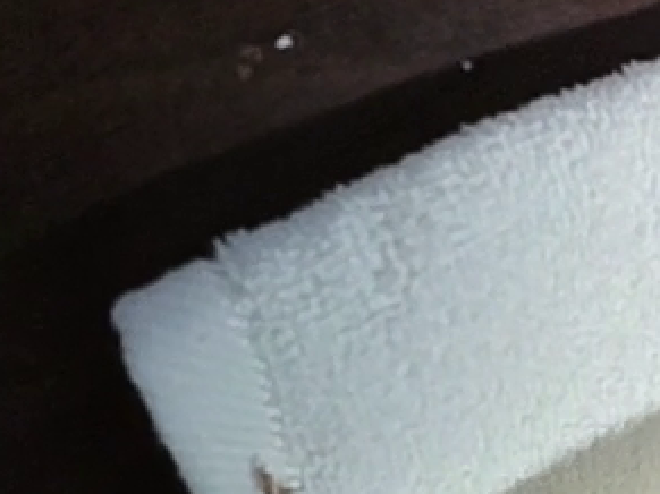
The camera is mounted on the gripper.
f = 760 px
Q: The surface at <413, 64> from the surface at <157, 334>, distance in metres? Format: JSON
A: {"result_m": 0.047}
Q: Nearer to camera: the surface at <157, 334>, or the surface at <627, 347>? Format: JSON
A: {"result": "surface at <157, 334>"}
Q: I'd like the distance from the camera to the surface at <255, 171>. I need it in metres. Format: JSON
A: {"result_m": 0.094}
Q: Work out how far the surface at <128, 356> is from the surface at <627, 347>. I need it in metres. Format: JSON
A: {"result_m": 0.074}
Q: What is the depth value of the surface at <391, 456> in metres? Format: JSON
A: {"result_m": 0.104}
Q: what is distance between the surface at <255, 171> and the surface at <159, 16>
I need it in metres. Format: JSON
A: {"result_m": 0.022}
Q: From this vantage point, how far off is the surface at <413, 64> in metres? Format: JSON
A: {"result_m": 0.096}
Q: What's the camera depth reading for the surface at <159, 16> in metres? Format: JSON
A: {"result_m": 0.086}
